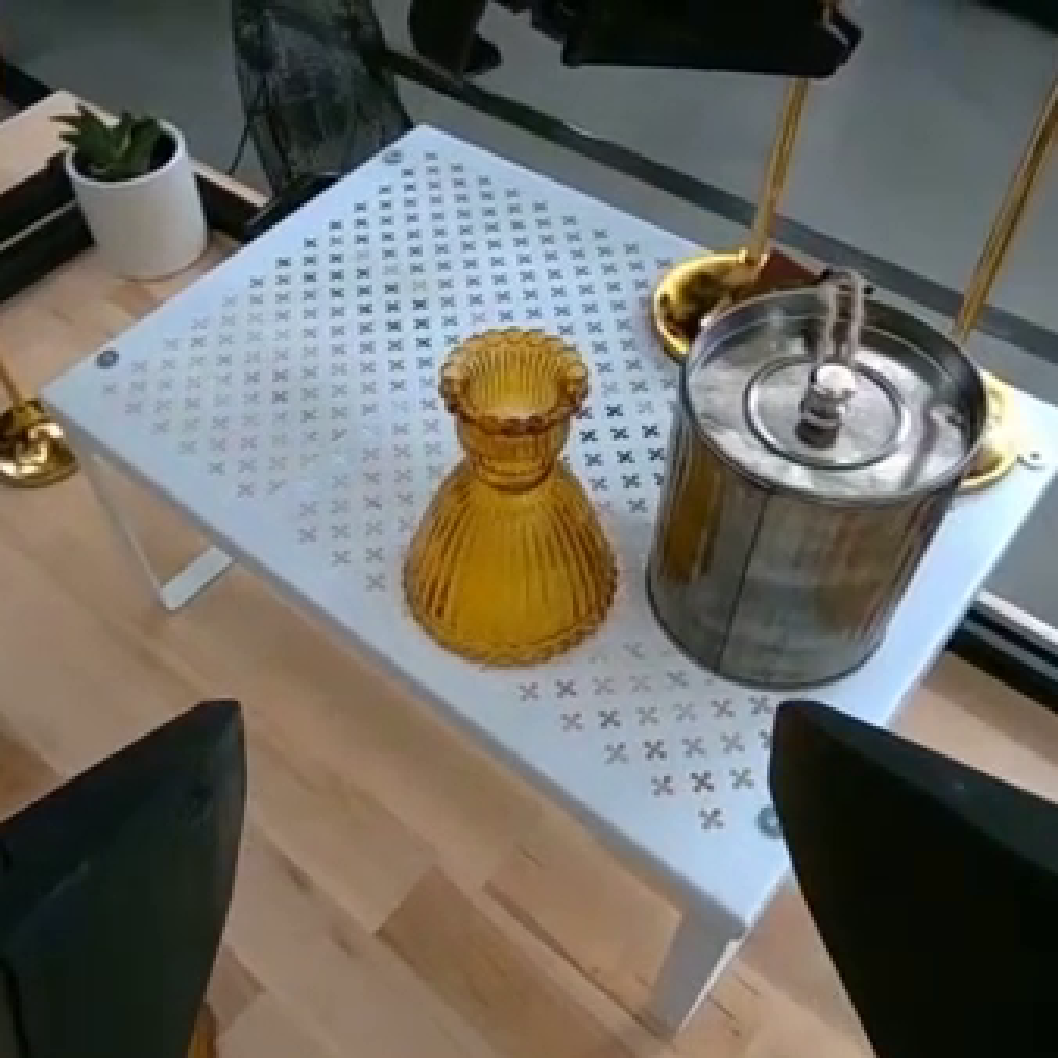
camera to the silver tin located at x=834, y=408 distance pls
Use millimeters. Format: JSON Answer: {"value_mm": 257}
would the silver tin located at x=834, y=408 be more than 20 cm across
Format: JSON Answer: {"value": false}
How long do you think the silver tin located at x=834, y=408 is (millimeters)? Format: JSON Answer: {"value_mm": 112}
